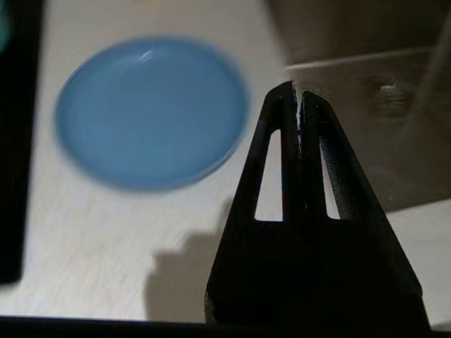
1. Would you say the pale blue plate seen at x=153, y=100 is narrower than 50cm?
Yes.
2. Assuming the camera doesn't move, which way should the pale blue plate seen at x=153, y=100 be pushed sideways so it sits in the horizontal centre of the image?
Right.
